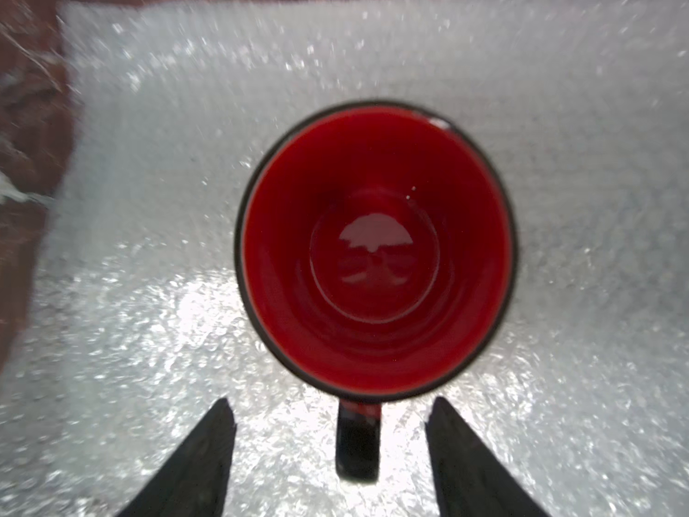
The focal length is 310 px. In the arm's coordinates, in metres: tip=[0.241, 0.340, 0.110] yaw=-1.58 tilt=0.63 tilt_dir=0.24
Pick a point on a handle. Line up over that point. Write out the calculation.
Handle: pixel (357, 443)
Where the gripper would land: (335, 402)
Offset right in the picture ~ 0.008 m
Offset up in the picture ~ -0.012 m
Picture right, in the arm's axes = (cos(yaw), sin(yaw)) = (cos(-1.58), sin(-1.58)) = (-0.009, -1.000)
Picture up, in the arm's axes = (-sin(yaw), cos(yaw)) = (1.000, -0.009)
Move = offset right * picture right + offset up * picture up = 0.008 * (-0.009, -1.000) + (-0.012) * (1.000, -0.009) = (-0.012, -0.008) m
Target = tip + move = (0.241, 0.340) + (-0.012, -0.008) = (0.229, 0.332) m
Distance to move = sqrt((-0.012)**2 + (-0.008)**2) = 0.014 m
Lined up already (within 0.02 m)? 0.014 < 0.02, so yes
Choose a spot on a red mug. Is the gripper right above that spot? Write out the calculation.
Red mug: pixel (376, 250)
Where the gripper would land: (335, 402)
Offset right in the picture ~ 0.013 m
Offset up in the picture ~ 0.054 m
Picture right, in the arm's axes = (cos(yaw), sin(yaw)) = (cos(-1.58), sin(-1.58)) = (-0.009, -1.000)
Picture up, in the arm's axes = (-sin(yaw), cos(yaw)) = (1.000, -0.009)
Move = offset right * picture right + offset up * picture up = 0.013 * (-0.009, -1.000) + 0.054 * (1.000, -0.009) = (0.054, -0.013) m
Target = tip + move = (0.241, 0.340) + (0.054, -0.013) = (0.295, 0.327) m
Distance to move = sqrt(0.054**2 + (-0.013)**2) = 0.056 m
Lined up (within 0.02 m)? 0.056 >= 0.02, so no
